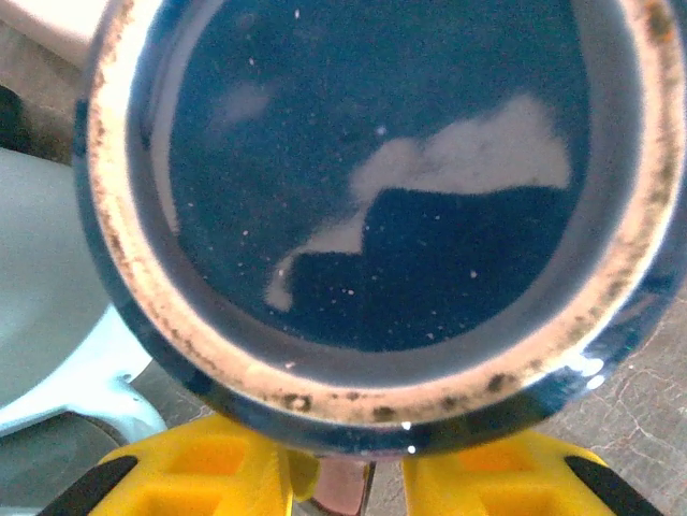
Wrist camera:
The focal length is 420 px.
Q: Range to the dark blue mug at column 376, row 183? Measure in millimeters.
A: 53
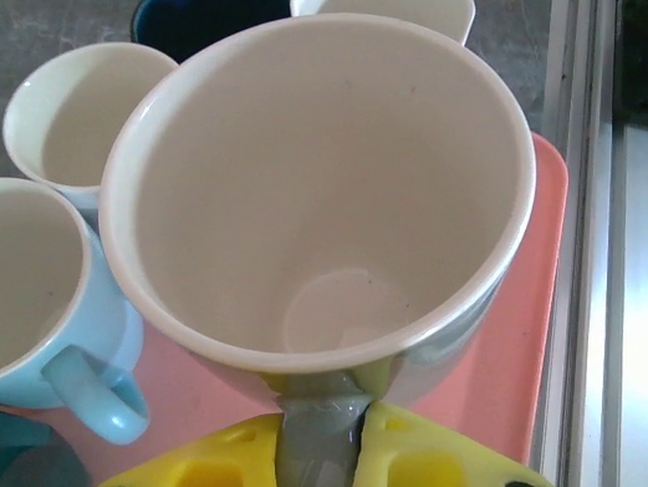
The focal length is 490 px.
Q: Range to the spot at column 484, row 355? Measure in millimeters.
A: 262
